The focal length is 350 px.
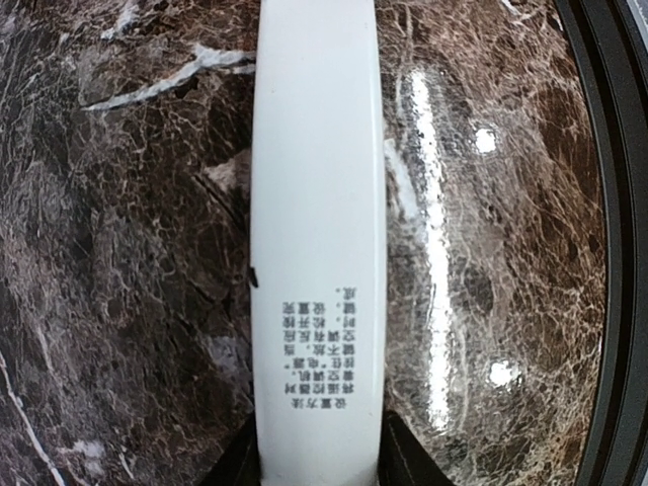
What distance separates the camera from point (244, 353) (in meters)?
0.096

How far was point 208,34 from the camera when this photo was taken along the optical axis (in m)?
0.096

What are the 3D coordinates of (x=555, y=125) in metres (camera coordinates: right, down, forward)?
(0.082, -0.041, 0.095)

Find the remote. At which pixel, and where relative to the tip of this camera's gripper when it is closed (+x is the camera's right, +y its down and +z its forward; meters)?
(319, 203), offset (-0.002, -0.062, -0.022)

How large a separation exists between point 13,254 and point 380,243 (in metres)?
0.130

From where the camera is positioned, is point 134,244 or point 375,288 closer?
point 375,288

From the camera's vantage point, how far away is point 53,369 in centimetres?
9.6

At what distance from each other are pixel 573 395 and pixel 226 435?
0.123 metres

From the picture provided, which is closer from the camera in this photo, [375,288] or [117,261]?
[375,288]

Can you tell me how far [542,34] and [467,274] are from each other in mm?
97

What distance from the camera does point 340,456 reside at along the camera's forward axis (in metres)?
0.070

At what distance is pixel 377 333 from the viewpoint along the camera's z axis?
0.069 m

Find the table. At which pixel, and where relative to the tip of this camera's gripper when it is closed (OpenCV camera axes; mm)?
(608, 253), offset (103, -51, 2)

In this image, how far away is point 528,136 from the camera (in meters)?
0.095

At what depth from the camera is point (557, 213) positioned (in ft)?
0.311

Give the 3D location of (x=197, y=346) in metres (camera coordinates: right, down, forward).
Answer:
(-0.035, 0.030, 0.096)

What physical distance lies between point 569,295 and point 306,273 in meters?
0.092

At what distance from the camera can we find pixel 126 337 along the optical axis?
3.78 inches
